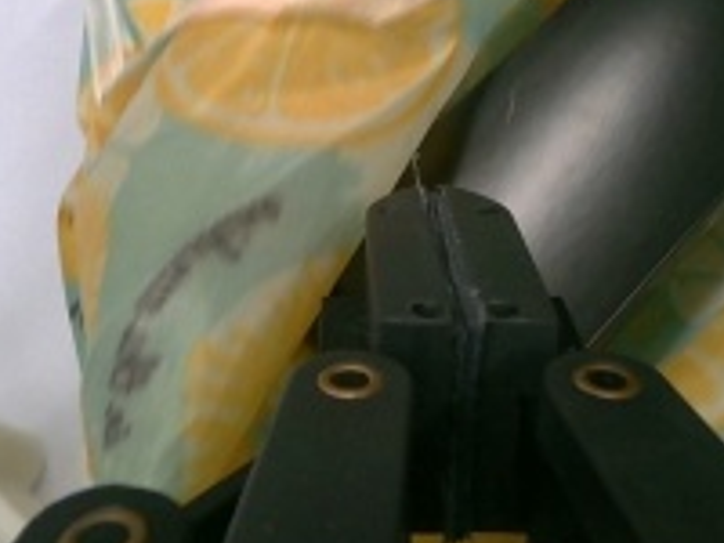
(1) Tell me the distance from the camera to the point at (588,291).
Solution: 0.122 metres
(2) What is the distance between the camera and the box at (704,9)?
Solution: 0.151 metres
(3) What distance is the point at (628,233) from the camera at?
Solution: 0.135 metres
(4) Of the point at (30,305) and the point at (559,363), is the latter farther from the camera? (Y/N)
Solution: N
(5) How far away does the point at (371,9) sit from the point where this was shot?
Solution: 0.120 metres
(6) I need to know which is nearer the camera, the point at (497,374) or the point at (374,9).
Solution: the point at (497,374)
